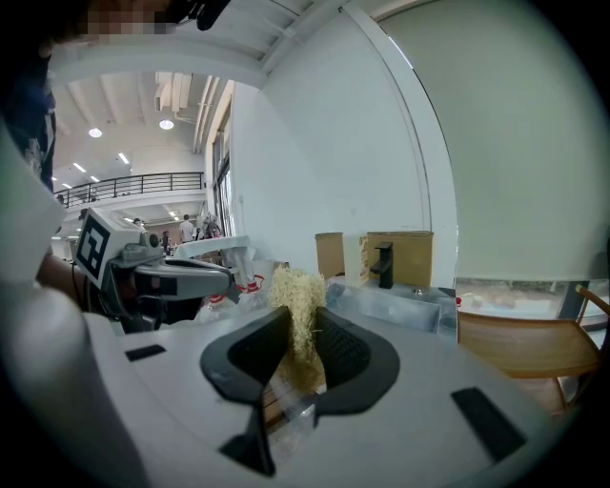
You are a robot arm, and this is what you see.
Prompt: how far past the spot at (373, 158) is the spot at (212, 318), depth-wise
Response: 13.1 cm.

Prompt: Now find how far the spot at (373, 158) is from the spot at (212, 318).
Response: 119.0 cm.

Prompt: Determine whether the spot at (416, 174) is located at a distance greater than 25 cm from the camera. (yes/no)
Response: Yes.

